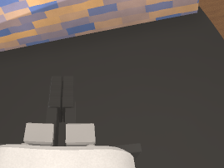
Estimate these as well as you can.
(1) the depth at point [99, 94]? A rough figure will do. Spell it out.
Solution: nine inches
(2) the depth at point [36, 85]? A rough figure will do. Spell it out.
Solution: ten inches
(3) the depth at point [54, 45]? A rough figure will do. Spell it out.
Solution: eleven inches
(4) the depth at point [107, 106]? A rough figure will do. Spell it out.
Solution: nine inches
